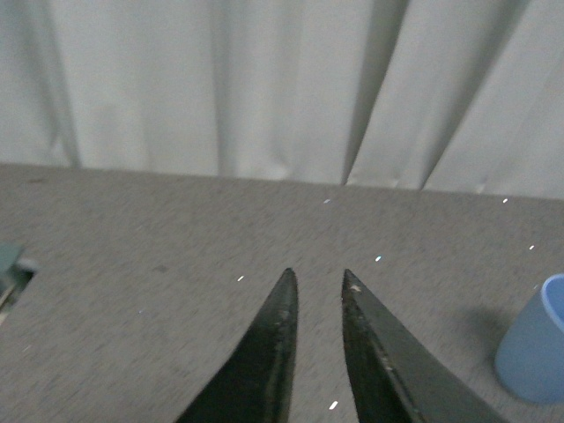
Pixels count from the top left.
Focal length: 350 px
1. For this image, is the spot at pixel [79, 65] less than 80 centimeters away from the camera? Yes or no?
Yes
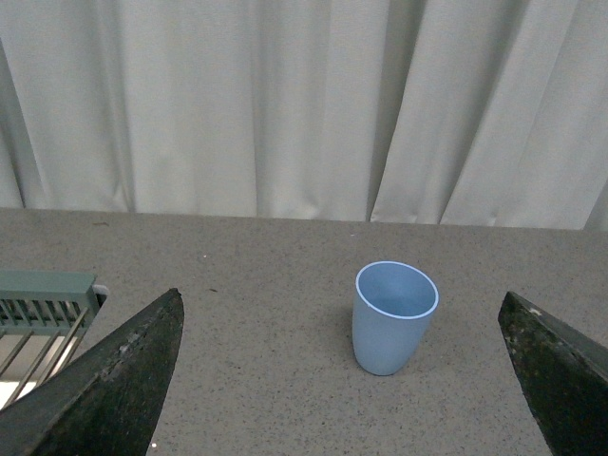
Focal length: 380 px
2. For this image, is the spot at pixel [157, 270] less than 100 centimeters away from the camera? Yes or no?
Yes
